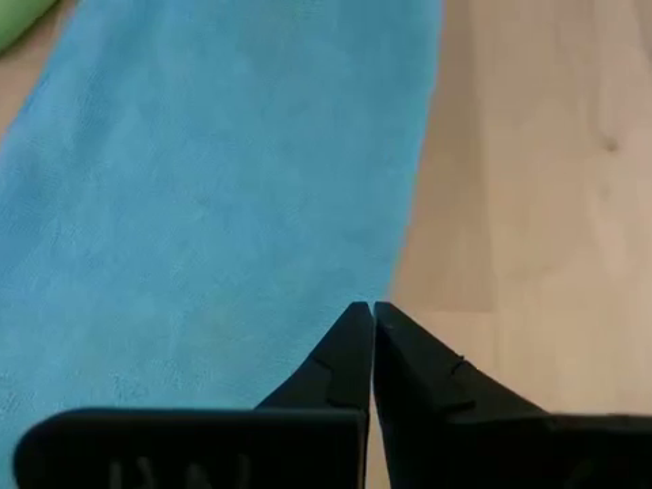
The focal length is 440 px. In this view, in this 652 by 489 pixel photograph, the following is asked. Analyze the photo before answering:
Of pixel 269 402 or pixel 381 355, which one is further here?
pixel 381 355

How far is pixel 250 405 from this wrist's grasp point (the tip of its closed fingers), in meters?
0.089

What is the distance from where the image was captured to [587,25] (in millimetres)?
244

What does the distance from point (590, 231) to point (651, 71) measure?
0.348 feet

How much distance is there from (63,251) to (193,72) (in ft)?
0.368

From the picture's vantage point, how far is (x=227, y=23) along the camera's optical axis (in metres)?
0.246

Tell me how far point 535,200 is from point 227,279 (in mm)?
148

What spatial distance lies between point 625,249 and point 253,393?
177 millimetres

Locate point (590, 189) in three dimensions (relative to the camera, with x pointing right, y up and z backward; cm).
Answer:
(12.6, 2.6, -20.8)

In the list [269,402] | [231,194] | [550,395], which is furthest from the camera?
[231,194]

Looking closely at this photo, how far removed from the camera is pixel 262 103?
0.226 m

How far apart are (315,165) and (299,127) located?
0.077 ft

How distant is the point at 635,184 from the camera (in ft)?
0.687

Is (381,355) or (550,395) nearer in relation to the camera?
(381,355)

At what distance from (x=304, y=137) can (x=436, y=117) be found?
0.068 meters

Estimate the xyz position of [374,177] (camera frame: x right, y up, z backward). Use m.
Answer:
(0.023, 0.032, -0.211)

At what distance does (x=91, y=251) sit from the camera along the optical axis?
19.9 centimetres

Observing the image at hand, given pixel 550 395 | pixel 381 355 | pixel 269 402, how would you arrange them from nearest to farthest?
pixel 269 402 → pixel 381 355 → pixel 550 395

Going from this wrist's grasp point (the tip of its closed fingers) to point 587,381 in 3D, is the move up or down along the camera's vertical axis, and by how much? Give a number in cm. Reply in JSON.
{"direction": "down", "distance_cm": 3.6}

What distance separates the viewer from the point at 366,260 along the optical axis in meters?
0.196

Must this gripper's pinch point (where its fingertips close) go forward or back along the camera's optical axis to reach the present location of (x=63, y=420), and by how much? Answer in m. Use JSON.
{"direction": "back", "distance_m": 0.074}

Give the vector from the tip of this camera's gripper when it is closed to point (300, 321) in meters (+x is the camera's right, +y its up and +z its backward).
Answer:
(-0.021, -0.013, -0.078)

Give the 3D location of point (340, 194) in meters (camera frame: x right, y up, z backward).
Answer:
(0.007, 0.023, -0.208)

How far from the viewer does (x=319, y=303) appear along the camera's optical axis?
0.190 m

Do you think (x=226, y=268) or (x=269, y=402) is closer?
(x=269, y=402)

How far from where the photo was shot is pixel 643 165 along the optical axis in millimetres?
213

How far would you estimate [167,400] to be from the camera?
17.7 centimetres
